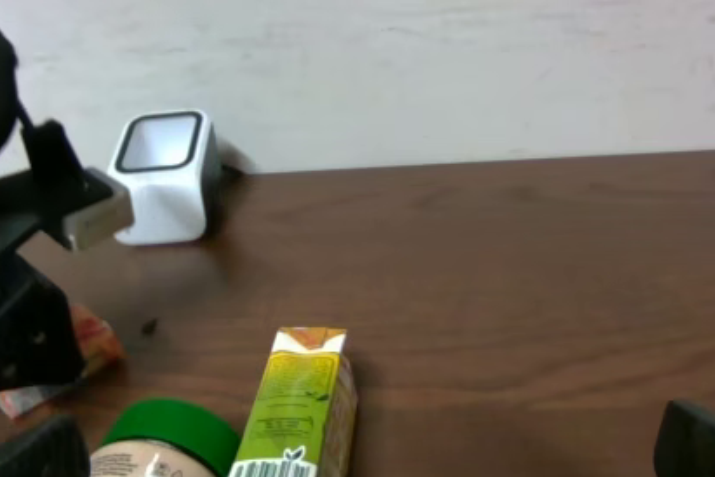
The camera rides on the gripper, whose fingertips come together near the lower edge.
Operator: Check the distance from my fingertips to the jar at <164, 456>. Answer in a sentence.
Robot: The jar at <164, 456> lies roughly 6 in from the fingertips.
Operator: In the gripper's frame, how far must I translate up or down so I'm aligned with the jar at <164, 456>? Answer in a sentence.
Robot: For the arm to point straight at the jar at <164, 456>, its up/down shift in gripper coordinates is 4 in down.
